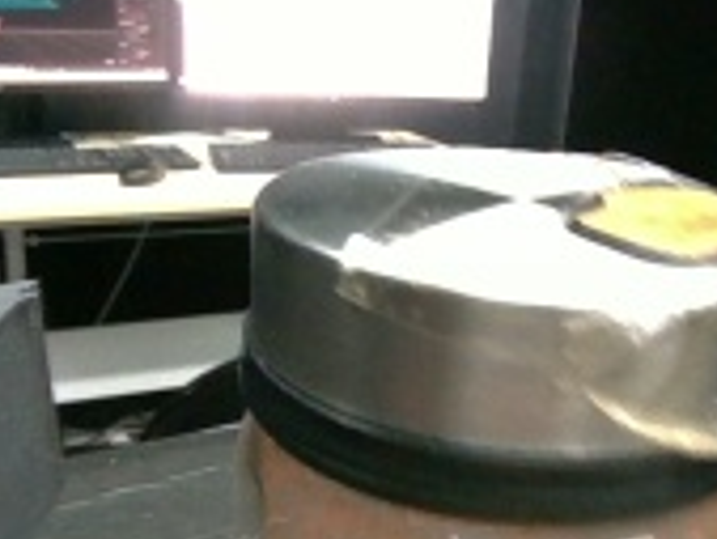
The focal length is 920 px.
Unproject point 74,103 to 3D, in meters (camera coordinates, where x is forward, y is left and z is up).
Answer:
(1.925, 0.581, 0.340)

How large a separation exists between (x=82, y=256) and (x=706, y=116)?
4.037 ft

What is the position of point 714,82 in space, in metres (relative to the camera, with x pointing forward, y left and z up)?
(1.311, -0.519, 0.271)

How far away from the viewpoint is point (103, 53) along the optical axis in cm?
183.2

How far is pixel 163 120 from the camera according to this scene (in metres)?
2.00

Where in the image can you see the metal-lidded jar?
(506, 456)

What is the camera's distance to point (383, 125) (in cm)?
213.8

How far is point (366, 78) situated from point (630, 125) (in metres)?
0.70

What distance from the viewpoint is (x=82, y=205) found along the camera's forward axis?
143.3 centimetres

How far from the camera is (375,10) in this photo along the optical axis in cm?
195.6

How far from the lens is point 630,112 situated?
4.801ft

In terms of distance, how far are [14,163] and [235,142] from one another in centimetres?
44.9

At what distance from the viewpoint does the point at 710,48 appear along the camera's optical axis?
1.31m

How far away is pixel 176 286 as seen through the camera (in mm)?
1941

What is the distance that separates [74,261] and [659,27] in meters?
1.21
